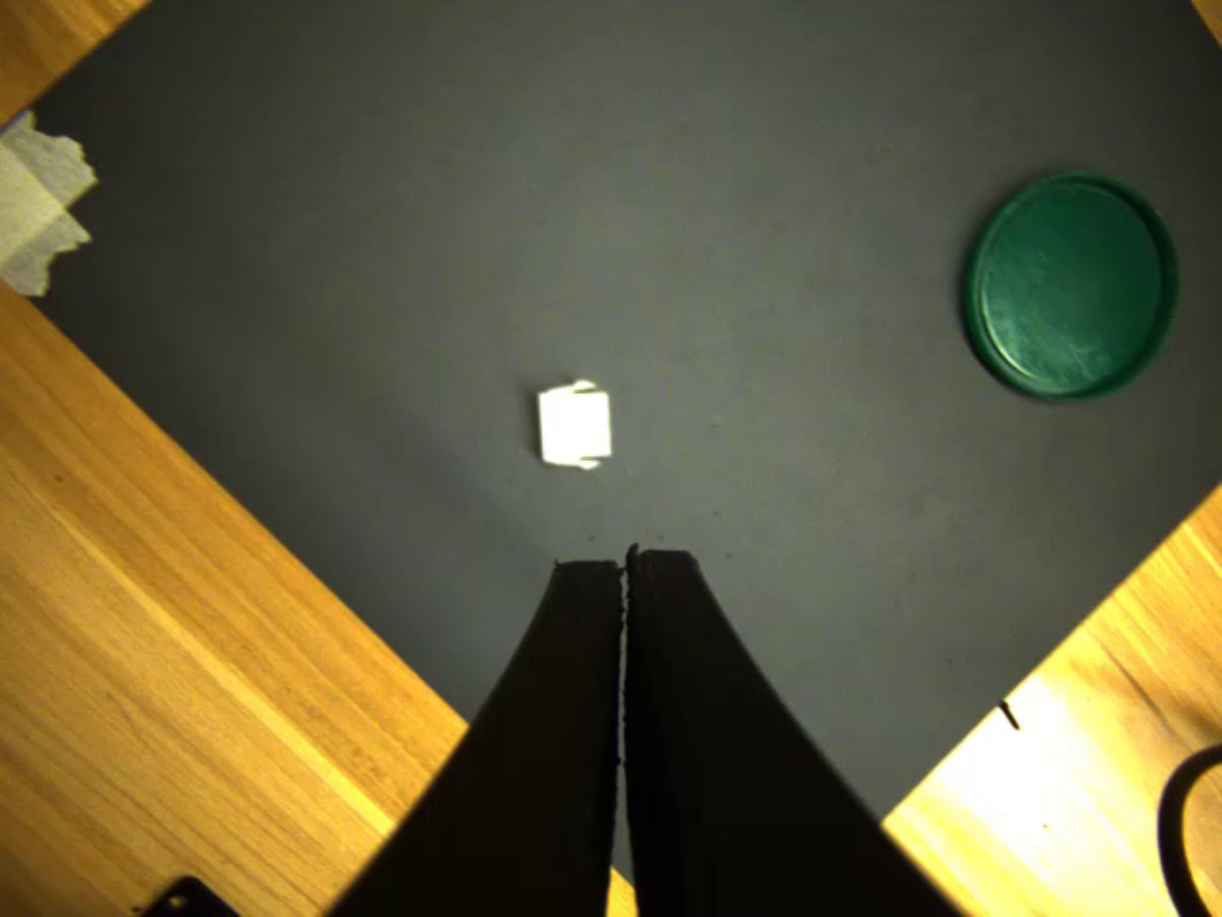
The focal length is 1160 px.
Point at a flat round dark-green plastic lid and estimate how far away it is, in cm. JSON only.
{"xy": [1072, 287], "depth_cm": 38.1}
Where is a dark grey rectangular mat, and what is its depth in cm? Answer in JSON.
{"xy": [724, 344], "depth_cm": 37.6}
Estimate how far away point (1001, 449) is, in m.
0.398
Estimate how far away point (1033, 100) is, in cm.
37.9
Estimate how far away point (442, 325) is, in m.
0.357
